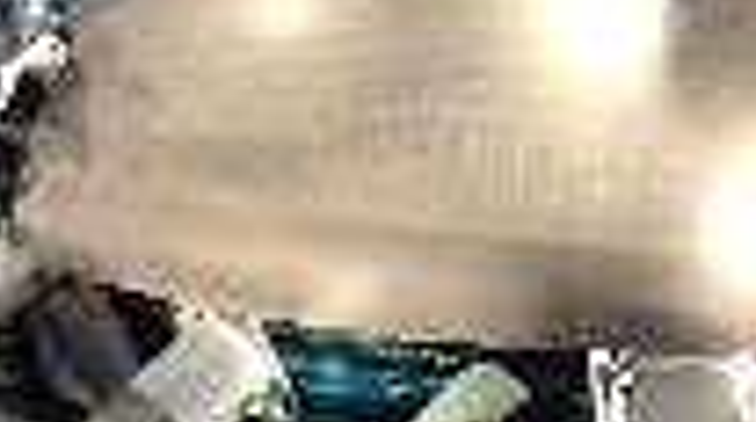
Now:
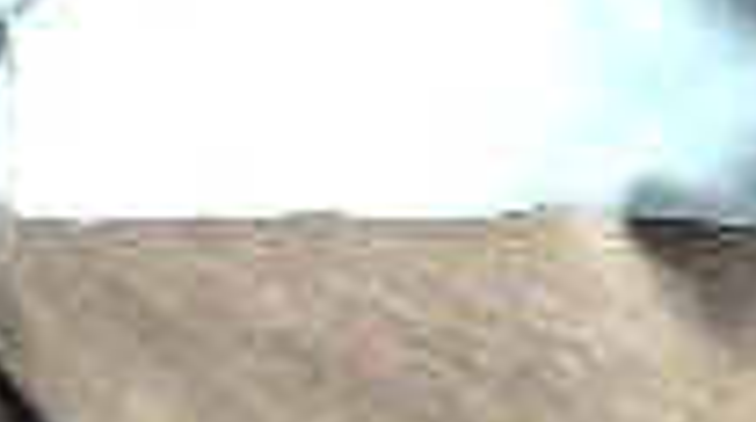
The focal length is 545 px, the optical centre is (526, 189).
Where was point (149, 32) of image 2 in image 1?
out of view
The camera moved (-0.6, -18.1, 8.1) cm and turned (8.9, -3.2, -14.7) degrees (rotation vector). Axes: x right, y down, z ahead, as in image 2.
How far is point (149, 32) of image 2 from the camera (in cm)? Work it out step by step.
Match in image 1: out of view, so can't triangulate
Depth ≈ 16.8 cm
